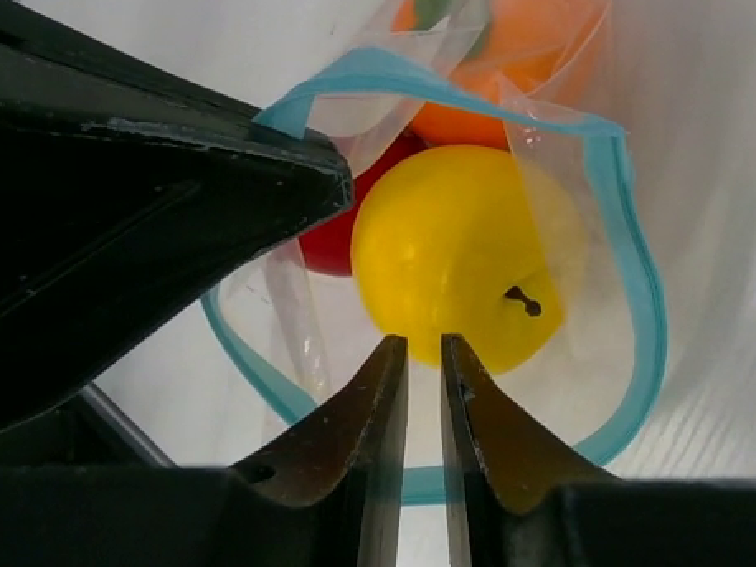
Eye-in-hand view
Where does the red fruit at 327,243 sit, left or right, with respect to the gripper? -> left
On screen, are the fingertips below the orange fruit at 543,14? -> yes
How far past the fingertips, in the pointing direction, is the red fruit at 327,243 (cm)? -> roughly 7.6 centimetres
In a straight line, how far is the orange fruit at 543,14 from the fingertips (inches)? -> roughly 4.8 inches
